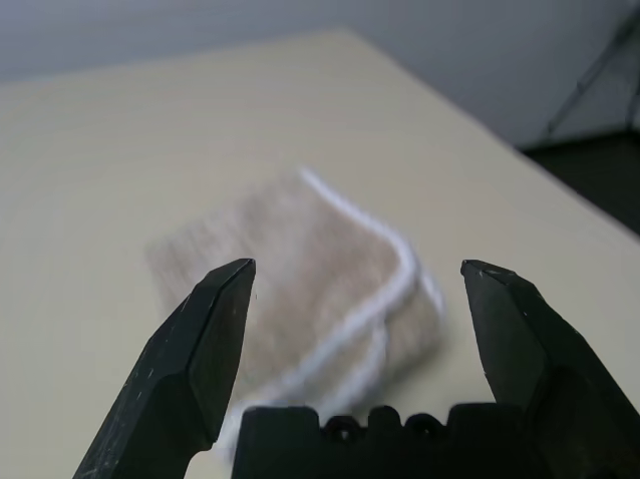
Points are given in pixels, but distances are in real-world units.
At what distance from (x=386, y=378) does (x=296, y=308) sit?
7.5 cm

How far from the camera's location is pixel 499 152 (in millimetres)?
485

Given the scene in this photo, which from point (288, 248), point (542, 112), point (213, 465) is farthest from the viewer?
point (542, 112)

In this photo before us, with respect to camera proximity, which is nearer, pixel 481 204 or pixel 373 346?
pixel 373 346

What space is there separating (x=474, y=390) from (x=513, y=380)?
0.18 metres

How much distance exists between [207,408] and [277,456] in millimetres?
29

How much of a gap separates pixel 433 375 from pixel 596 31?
2.19 metres

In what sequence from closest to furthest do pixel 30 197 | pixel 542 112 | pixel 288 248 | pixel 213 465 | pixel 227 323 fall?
pixel 227 323 < pixel 213 465 < pixel 288 248 < pixel 30 197 < pixel 542 112

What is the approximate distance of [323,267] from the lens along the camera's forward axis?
28.7 cm

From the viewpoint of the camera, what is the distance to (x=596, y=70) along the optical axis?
1936 millimetres

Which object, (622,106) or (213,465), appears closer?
(213,465)

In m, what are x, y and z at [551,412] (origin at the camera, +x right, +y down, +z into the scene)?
(0.047, 0.035, 0.079)

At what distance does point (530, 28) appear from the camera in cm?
166.9

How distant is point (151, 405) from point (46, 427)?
24.8 centimetres

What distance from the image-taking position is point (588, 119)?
83.82 inches

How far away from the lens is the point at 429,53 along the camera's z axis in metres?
1.59

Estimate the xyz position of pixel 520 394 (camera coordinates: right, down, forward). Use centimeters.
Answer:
(4.4, 3.4, 8.6)

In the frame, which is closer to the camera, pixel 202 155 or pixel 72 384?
pixel 72 384

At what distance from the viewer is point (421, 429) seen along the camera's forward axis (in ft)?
0.22

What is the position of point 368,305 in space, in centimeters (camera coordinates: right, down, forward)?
(3.1, 4.3, 25.7)

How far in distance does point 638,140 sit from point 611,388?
9.189 feet

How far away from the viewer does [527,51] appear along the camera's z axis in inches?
68.36

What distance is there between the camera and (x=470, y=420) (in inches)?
2.56
